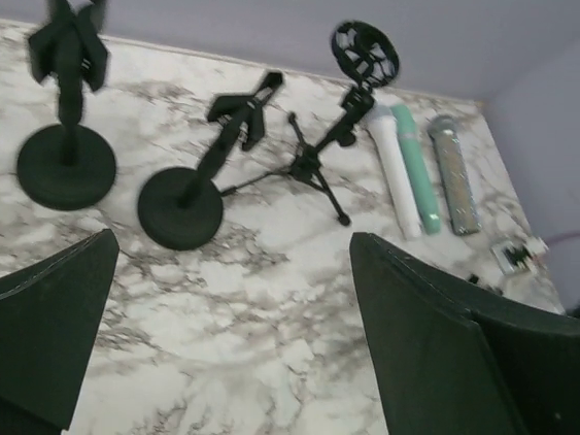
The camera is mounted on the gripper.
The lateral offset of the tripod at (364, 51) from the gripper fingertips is 13.7 centimeters right.
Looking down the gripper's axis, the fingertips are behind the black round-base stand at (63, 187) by 21.1 centimeters.
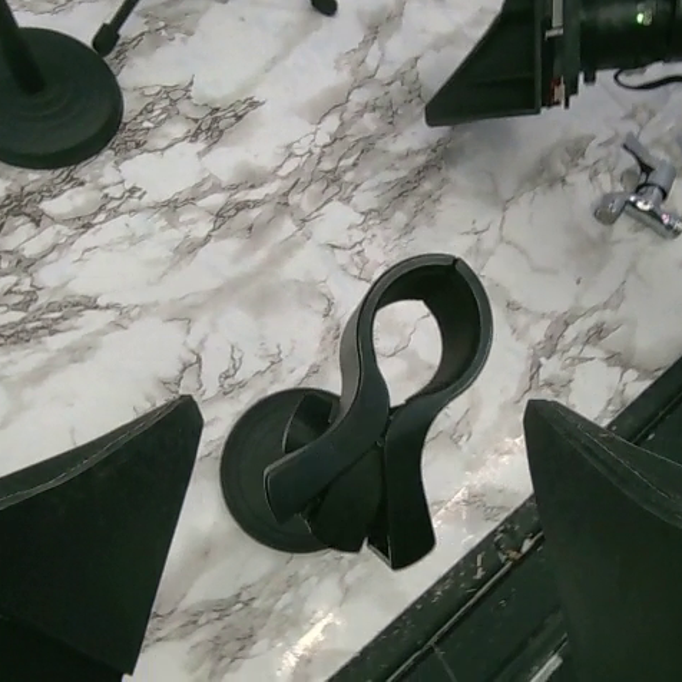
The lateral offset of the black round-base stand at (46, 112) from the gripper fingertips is 23.4 centimeters left.
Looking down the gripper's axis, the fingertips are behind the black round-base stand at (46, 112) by 29.4 centimeters.
